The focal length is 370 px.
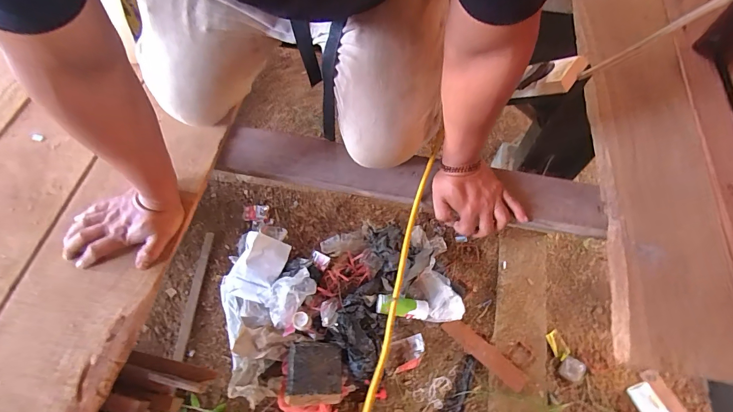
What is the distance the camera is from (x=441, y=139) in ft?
1.93

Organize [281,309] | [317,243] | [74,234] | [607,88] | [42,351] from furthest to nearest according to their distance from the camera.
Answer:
[317,243], [281,309], [607,88], [74,234], [42,351]

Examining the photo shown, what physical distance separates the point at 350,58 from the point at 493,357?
1158 millimetres

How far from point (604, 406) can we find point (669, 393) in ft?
0.71

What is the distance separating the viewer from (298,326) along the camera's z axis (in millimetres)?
1266

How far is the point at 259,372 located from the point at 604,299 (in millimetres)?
1259

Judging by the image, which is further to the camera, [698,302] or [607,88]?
[607,88]

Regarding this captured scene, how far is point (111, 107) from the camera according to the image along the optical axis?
370mm

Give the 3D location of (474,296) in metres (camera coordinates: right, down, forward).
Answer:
(0.410, 0.343, 1.395)

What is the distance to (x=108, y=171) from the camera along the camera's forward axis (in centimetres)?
61.4

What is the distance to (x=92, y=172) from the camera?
59.9 centimetres

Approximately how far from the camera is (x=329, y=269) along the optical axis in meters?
1.36

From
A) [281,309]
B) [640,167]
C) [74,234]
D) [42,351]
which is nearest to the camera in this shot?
[42,351]

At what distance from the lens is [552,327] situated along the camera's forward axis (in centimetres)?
132.2

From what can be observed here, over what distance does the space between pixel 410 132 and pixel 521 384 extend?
108.0 cm

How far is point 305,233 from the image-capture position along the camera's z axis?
1.49m

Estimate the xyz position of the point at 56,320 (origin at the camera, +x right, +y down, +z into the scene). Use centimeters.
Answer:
(-41.0, 15.2, 48.8)

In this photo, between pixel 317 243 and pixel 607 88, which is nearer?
pixel 607 88

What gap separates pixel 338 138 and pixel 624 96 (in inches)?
20.74

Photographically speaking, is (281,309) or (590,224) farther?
(281,309)

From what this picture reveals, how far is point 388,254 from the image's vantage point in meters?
1.33

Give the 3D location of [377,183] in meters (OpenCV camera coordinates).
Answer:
(0.017, -0.038, 0.610)

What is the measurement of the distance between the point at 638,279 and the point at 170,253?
666mm
